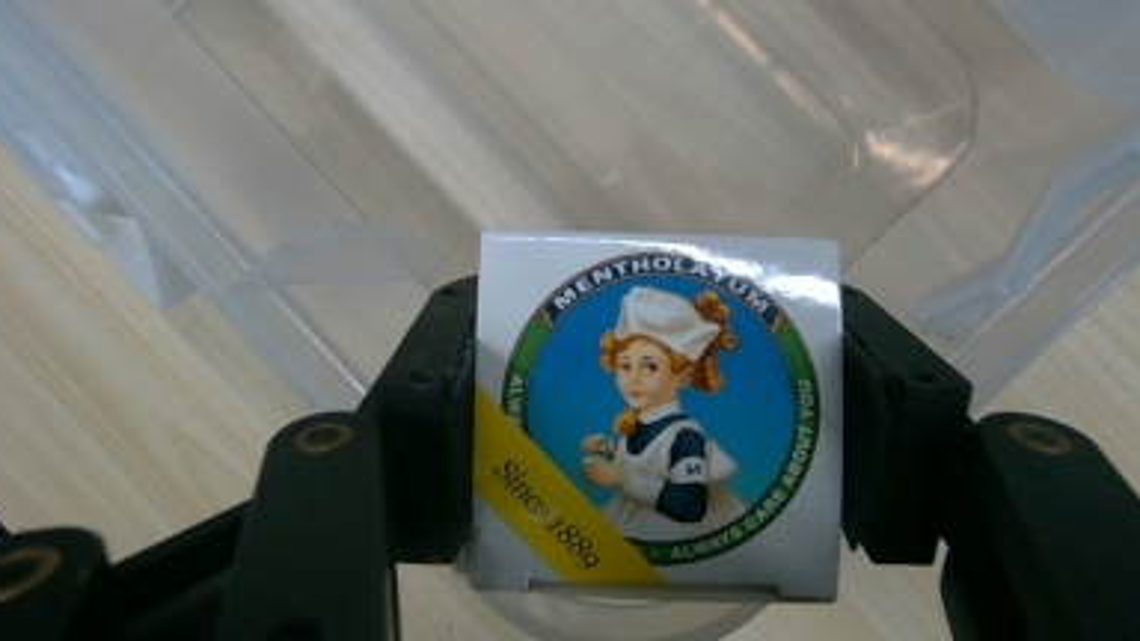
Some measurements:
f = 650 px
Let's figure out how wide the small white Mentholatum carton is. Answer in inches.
Around 1.7 inches
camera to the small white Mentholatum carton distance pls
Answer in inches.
Around 2.9 inches
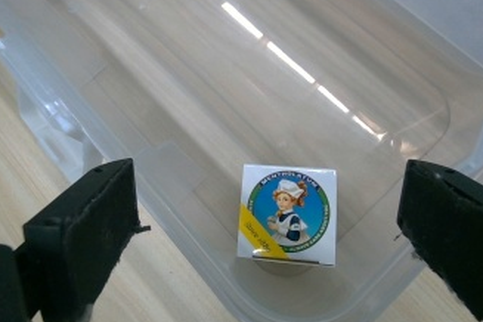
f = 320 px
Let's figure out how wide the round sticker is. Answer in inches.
Around 1.5 inches
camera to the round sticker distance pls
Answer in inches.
Around 5.9 inches
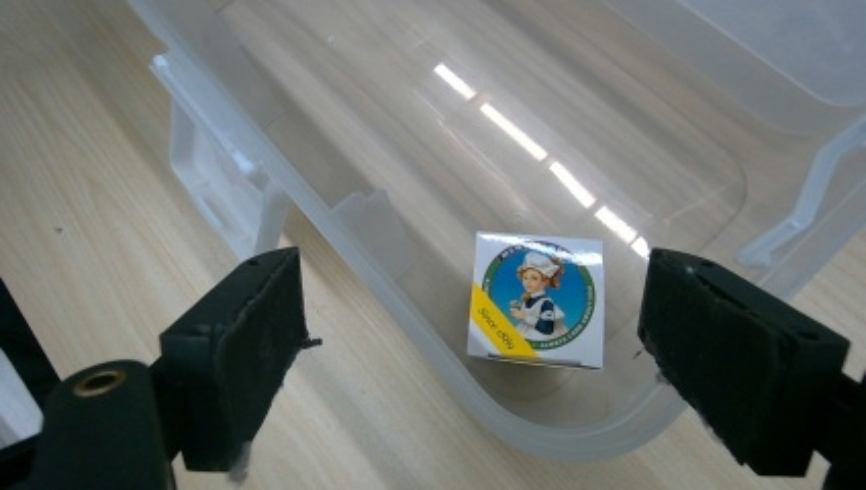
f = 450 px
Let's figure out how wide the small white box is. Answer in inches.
Around 1.7 inches
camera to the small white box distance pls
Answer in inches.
Around 5.9 inches
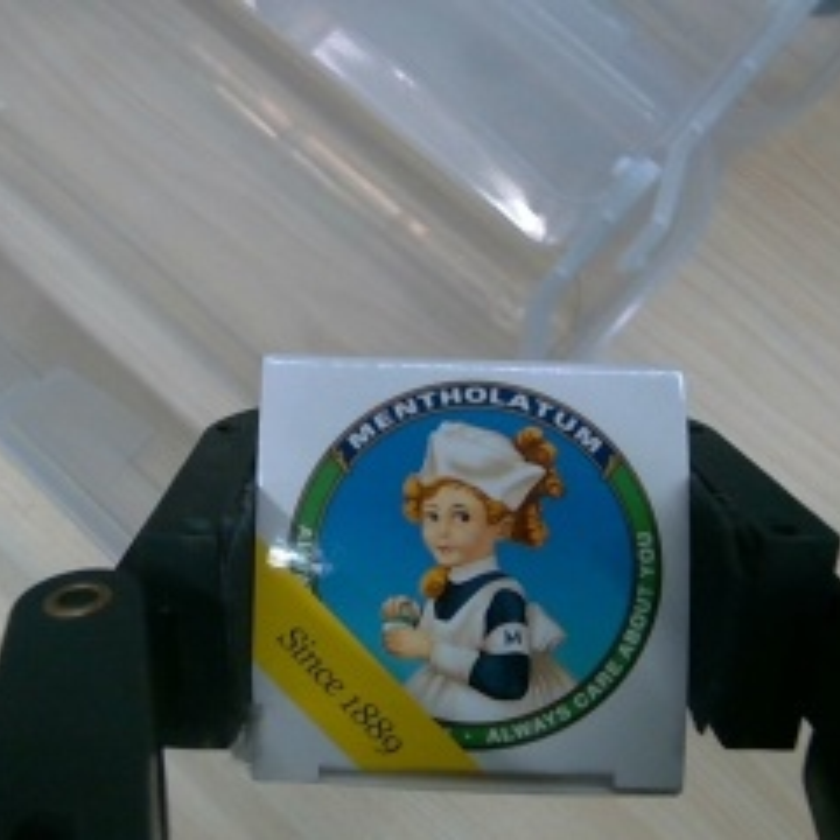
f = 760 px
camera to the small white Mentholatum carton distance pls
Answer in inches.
Around 2.9 inches
